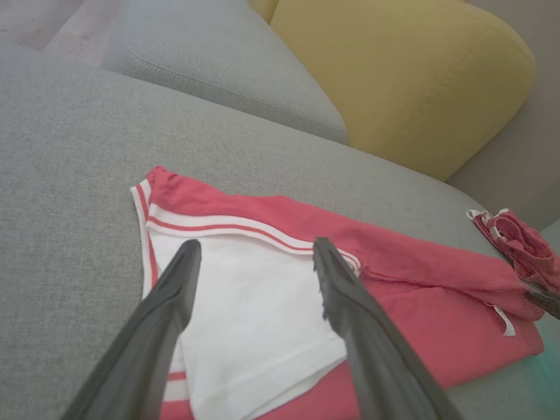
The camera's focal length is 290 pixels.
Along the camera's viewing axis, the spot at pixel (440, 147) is 29.2 in out.
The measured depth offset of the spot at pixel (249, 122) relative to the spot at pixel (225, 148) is 3.5 in.
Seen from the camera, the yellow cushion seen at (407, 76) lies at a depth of 26.8 in.
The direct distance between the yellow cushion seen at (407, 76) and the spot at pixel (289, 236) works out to 24.6 in.
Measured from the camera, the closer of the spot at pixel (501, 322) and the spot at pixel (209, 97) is the spot at pixel (501, 322).
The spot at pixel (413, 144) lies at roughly 28.3 in from the camera.
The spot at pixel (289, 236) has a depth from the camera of 8.9 in.
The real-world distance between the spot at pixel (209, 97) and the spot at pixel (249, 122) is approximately 8.2 in.
